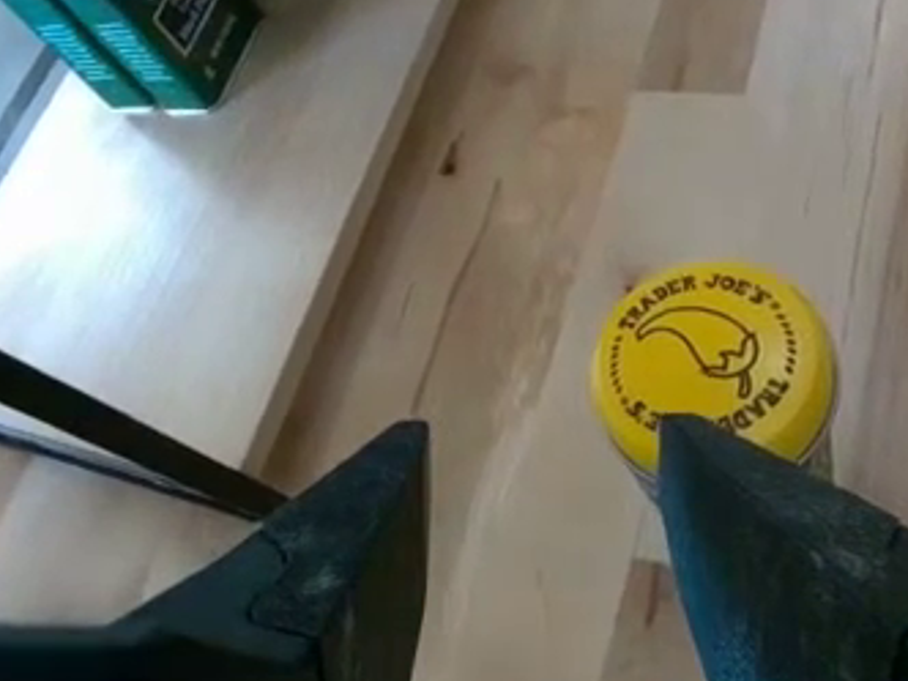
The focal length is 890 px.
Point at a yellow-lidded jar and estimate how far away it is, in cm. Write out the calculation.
Position in the image: (712, 351)
Edges: (591, 388), (836, 362)
Size in the image = sqrt((836 - 591)^2 + (388 - 362)^2) = 246 px
Physical size: about 4.8 cm
Distance from the camera = focal length * physical size / size in the image = 890 * 4.8 / 246 = 17.4 cm
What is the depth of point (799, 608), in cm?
7.0
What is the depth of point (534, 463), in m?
0.300
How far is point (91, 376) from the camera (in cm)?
33.3
